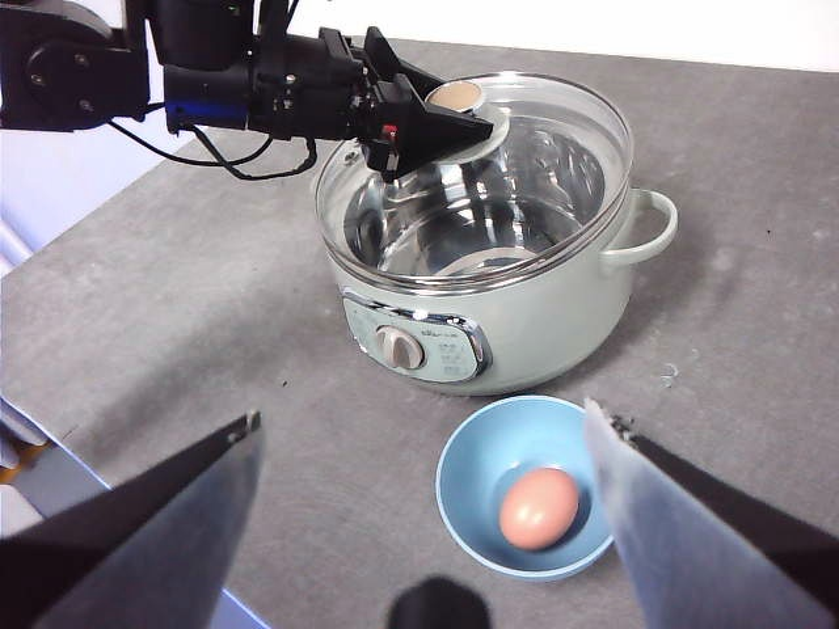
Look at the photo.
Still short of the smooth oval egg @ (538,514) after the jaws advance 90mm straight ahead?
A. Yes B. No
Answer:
A. Yes
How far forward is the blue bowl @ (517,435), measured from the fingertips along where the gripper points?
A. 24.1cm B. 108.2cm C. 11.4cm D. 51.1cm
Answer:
A. 24.1cm
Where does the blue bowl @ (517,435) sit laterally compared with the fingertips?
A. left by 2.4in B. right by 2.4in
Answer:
B. right by 2.4in
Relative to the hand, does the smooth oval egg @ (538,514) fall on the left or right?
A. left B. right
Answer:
B. right
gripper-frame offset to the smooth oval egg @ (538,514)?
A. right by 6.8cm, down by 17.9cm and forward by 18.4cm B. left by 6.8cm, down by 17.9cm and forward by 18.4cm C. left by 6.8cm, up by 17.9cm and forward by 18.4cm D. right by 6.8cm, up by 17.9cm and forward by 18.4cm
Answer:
A. right by 6.8cm, down by 17.9cm and forward by 18.4cm
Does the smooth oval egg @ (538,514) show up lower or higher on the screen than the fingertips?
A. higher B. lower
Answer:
B. lower
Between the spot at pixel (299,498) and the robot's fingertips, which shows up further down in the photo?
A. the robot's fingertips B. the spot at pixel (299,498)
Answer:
B. the spot at pixel (299,498)
